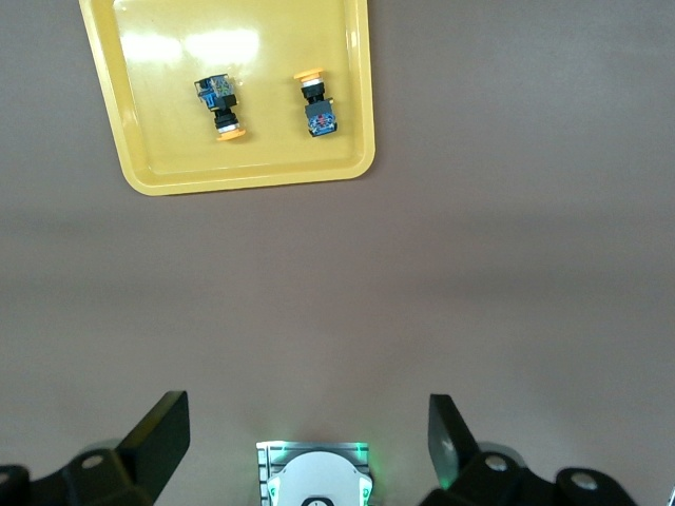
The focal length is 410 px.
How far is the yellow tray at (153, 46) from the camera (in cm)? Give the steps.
Physical size: about 33.2 cm
Edge pixels: (104, 98), (370, 83)
Size in pixels = sqrt((370 - 104)^2 + (98 - 83)^2) = 266 px
Depth = focal length * physical size / size in pixels = 410 * 33.2 / 266 = 51.2 cm
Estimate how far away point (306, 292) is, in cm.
61.8
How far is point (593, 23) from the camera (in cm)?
50.2
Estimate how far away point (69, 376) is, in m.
0.67
